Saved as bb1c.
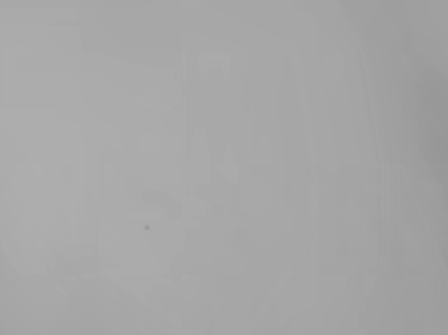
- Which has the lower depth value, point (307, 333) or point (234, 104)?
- Point (307, 333).
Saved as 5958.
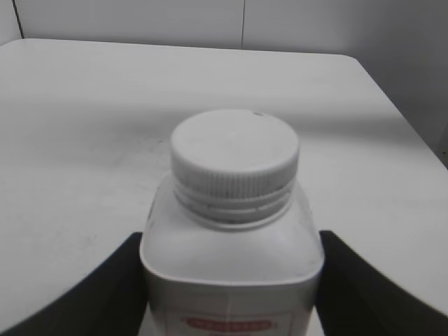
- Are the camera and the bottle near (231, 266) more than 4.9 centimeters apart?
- Yes.
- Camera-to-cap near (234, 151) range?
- About 9 centimeters.
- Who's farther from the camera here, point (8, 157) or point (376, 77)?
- Point (376, 77).
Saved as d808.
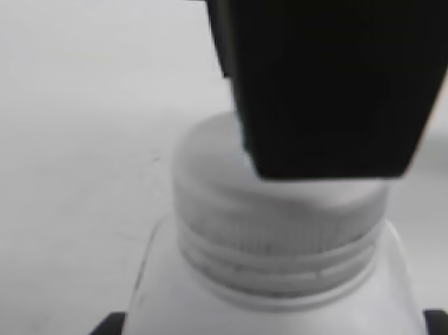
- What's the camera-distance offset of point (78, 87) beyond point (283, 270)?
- About 33 centimeters.
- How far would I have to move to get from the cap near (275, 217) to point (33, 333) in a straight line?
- About 17 centimeters.
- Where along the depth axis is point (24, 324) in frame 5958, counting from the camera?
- About 7 centimeters.
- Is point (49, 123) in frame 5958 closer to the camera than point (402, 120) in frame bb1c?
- Yes.
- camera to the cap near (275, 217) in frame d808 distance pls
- About 9 centimeters.
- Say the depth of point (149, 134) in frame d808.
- About 36 centimeters.
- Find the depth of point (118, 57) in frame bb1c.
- About 57 centimeters.
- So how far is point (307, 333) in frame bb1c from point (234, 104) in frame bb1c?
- About 18 centimeters.
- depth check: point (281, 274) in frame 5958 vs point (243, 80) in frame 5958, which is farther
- Point (243, 80) in frame 5958.
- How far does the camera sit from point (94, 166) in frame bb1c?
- About 50 centimeters.
